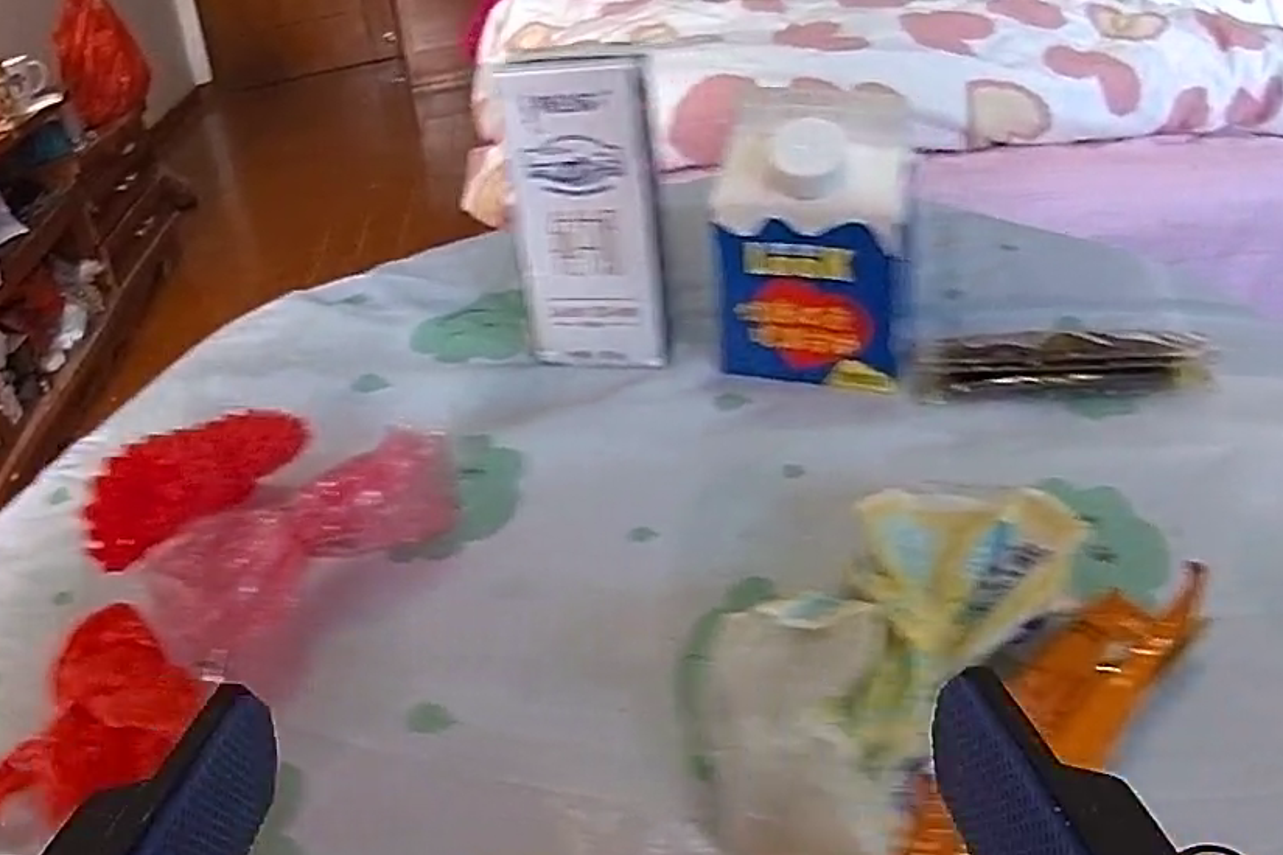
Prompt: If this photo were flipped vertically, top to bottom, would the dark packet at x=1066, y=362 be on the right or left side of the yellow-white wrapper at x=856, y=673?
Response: right

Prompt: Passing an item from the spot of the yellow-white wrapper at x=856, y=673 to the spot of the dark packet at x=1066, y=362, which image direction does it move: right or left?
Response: right

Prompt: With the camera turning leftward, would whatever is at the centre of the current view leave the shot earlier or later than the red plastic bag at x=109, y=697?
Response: earlier

